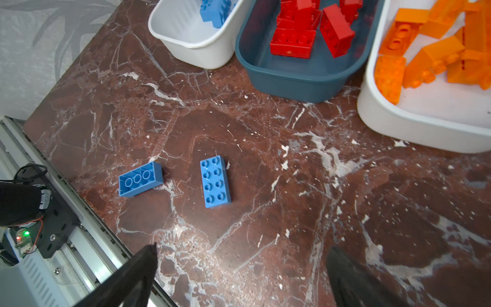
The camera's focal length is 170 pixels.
Operator: What's the blue brick @ x=138, y=180's width? Measure in mm.
Robot: Approximately 39mm
Operator: how long is the blue brick @ x=138, y=180
Measure in mm.
Robot: Approximately 71mm
Operator: Work out how far the blue brick @ x=138, y=180 is from the red lego @ x=338, y=34. Measure in mm.
Robot: Approximately 354mm
Operator: what is distance of the red lego @ x=338, y=34 to the camera
Measure in mm.
Robot: Approximately 243mm
